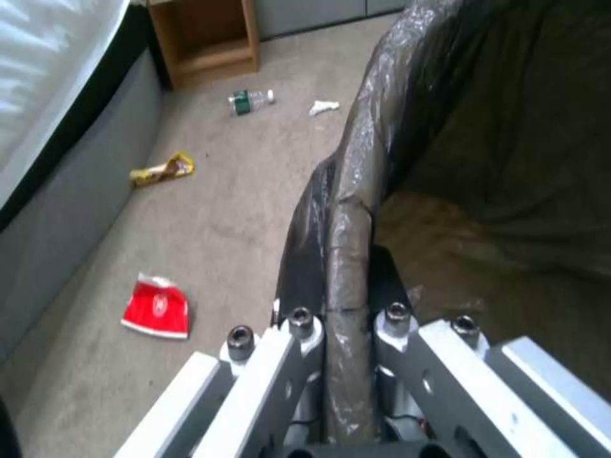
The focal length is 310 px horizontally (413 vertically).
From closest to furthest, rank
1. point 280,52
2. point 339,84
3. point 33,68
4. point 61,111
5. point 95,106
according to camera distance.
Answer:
1. point 33,68
2. point 61,111
3. point 95,106
4. point 339,84
5. point 280,52

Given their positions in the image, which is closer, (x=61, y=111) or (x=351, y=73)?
(x=61, y=111)

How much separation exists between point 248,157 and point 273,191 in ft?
0.599

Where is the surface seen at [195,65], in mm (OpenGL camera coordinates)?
(-493, 565, -1405)

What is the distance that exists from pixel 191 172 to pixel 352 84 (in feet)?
2.128

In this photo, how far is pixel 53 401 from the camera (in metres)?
0.615

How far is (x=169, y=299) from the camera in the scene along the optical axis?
0.674 m

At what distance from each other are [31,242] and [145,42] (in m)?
0.794

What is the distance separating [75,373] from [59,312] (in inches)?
6.44

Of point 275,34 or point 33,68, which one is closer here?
point 33,68

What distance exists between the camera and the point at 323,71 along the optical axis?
4.338 ft

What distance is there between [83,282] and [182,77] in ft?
2.911

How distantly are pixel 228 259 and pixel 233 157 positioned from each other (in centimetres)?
35.7

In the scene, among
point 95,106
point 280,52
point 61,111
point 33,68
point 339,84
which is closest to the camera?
point 33,68

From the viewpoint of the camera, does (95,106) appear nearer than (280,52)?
Yes

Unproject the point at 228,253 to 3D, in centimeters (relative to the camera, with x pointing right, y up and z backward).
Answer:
(-19.0, -3.6, -78.1)

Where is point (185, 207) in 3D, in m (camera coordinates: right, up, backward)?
(-0.348, 0.059, -0.918)

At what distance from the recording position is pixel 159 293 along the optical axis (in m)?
0.679

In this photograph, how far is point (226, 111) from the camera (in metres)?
1.232

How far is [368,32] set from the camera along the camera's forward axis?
1501 millimetres

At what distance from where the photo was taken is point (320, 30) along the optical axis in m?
1.618

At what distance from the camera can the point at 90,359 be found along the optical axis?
0.652m

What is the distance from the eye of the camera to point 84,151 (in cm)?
79.9
